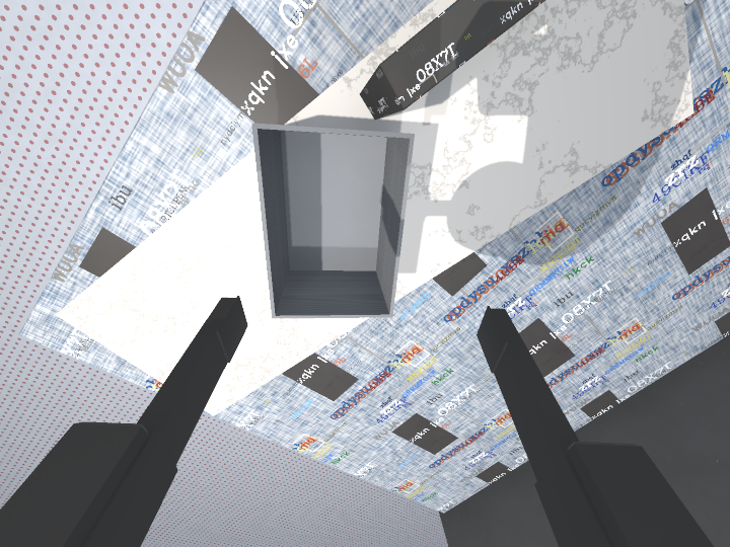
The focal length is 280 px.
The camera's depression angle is 63°.
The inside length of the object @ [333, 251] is 14.4 cm.
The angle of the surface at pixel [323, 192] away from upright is 90°.
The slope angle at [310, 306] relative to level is 90°.
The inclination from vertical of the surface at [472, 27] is 90°.
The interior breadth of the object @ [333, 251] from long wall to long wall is 10.0 cm.
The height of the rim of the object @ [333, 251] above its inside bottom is 9.1 cm.
